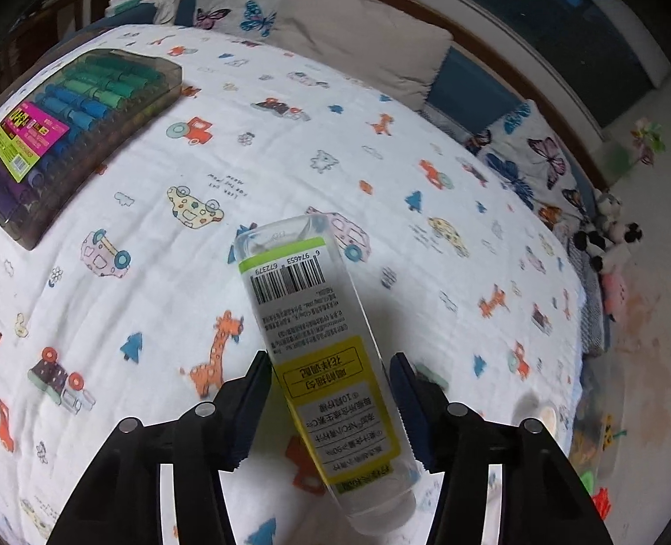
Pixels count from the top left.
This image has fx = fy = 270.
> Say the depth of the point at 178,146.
about 0.181m
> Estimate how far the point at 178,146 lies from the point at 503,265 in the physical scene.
about 0.341m
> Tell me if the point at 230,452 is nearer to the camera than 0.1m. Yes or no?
yes
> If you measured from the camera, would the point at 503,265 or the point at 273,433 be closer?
the point at 273,433
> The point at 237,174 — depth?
about 0.189m
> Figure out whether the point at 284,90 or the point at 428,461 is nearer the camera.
the point at 428,461
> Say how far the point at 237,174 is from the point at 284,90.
about 0.140m
